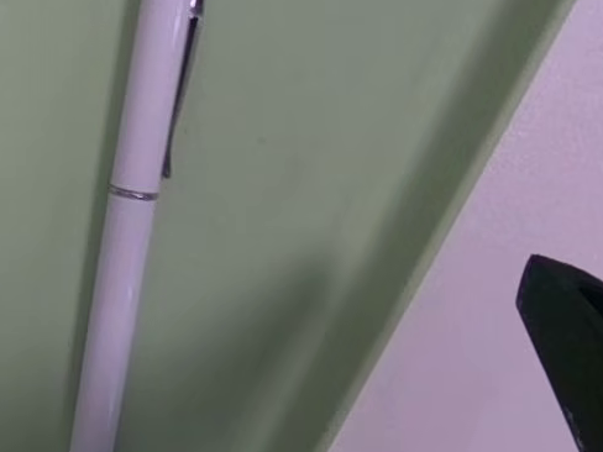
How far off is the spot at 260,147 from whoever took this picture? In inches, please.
approximately 6.2 inches

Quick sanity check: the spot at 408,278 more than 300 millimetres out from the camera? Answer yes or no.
no

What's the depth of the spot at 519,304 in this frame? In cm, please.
approximately 12.9 centimetres

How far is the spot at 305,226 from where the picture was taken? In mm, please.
approximately 164 millimetres

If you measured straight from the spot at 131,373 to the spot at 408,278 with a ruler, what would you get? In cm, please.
approximately 6.0 centimetres

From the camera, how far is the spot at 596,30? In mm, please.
approximately 175 millimetres

